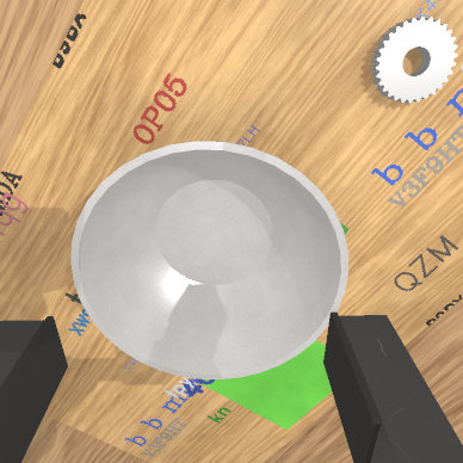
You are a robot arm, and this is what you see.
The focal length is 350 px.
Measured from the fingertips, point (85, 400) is 18.3 centimetres away.
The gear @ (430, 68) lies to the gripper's right.
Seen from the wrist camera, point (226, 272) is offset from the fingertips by 0.9 centimetres to the right.
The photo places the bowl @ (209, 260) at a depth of 18.5 centimetres.
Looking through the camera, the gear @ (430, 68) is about 14.5 centimetres away.
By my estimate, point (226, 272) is 18.8 centimetres from the camera.
